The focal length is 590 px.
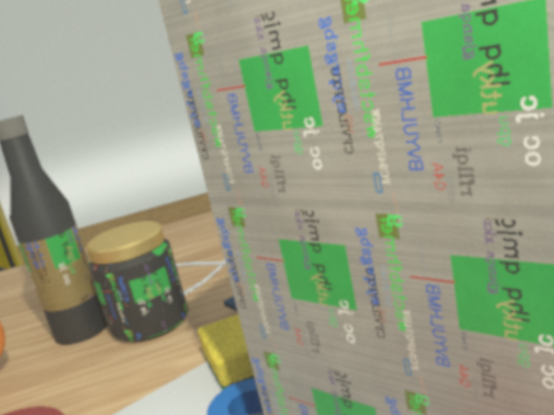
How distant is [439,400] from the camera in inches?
10.44

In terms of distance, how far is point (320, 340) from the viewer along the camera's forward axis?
0.300 metres

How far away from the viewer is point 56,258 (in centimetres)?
55.7

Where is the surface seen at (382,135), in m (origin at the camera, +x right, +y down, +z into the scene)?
(0.040, -0.028, 0.236)

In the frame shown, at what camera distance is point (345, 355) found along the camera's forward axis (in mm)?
292

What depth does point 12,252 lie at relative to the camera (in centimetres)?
238.6

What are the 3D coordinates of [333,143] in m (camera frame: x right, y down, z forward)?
(0.023, -0.027, 0.251)

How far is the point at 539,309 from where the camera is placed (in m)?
0.221

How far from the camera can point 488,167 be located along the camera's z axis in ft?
0.702

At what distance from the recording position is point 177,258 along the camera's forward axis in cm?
76.4

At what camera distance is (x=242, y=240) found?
12.18 inches
